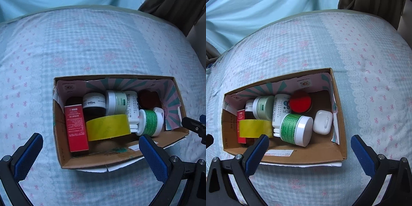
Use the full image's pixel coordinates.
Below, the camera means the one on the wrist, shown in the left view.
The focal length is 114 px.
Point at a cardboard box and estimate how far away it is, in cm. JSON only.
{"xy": [62, 151], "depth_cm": 21.1}
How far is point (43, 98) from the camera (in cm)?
34.2
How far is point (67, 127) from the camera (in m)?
0.265
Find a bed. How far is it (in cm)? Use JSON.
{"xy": [17, 63], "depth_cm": 37.2}
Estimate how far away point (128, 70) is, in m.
0.410
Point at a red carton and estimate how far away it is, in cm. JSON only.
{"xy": [75, 127], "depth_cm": 26.5}
